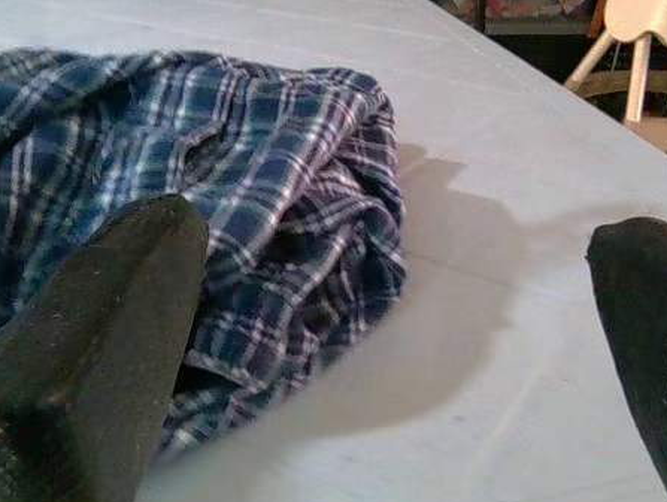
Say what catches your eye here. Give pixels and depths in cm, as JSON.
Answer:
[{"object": "shirt", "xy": [100, 153], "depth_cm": 19.5}]

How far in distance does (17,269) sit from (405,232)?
6.27 inches

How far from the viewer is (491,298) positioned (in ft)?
0.785

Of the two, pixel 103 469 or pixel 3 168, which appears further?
pixel 3 168

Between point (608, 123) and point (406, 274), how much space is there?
0.217 metres

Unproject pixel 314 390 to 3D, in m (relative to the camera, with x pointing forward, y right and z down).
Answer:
(0.199, -0.006, 0.044)

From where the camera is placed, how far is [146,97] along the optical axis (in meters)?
0.208

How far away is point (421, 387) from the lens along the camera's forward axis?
201 mm

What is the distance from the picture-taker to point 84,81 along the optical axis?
0.204m

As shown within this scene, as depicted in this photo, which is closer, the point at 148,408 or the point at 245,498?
the point at 148,408

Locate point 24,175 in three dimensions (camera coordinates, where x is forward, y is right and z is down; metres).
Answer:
(0.182, -0.092, -0.023)

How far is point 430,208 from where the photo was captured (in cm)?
29.4

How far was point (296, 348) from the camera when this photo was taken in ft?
0.637

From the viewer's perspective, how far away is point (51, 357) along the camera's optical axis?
0.062 meters

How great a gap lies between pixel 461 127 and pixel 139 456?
0.328 meters

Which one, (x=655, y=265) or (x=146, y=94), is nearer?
(x=655, y=265)

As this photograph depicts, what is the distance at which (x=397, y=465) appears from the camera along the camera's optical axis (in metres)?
0.177

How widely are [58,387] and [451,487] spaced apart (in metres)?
0.137
